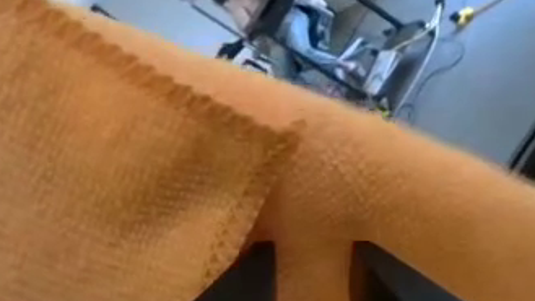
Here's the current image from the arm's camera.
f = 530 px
1. You're trying to reach the towel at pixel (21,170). Move left or right?
The towel? left.
2. To point directly at the towel, which way does the arm need to shift in the wrist camera view, upward or downward?
Up, in the image.
